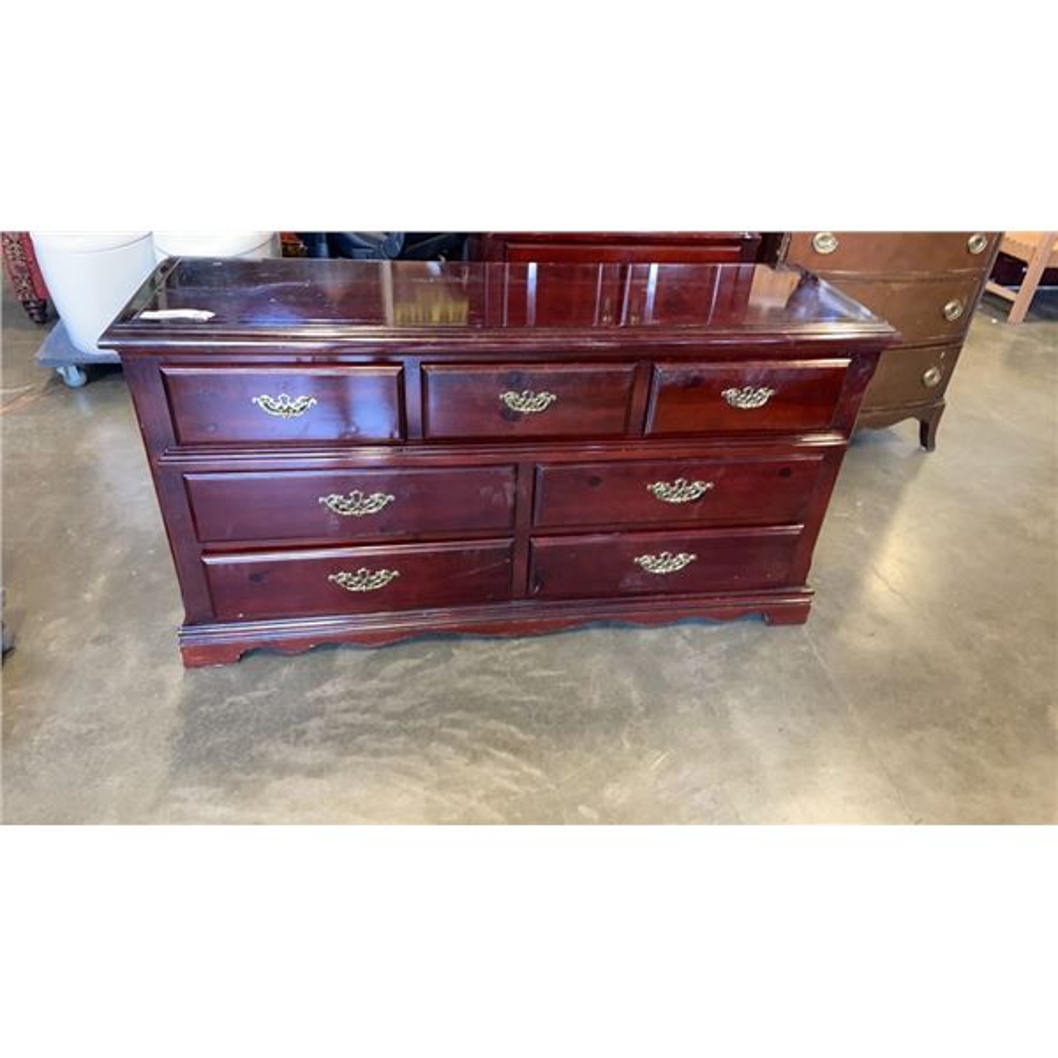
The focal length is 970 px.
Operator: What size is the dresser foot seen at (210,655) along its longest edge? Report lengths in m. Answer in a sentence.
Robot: The estimated length of the dresser foot seen at (210,655) is 0.15 meters.
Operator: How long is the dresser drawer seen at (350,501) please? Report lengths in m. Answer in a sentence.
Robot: Based on the photo, the length of the dresser drawer seen at (350,501) is estimated at 0.66 meters.
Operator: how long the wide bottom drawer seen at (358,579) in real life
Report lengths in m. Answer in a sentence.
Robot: The overall length of the wide bottom drawer seen at (358,579) works out to 0.66 meters.
